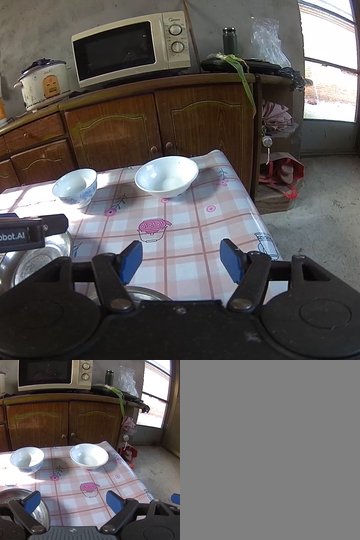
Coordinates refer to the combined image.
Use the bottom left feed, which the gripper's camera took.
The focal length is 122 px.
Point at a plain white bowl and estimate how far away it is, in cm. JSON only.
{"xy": [89, 456], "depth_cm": 52.4}
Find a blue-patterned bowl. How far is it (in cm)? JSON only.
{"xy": [27, 460], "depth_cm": 46.0}
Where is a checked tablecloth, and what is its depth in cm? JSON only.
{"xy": [71, 484], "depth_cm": 41.1}
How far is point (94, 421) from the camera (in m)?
0.733
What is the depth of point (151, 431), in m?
1.697
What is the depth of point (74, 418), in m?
0.702
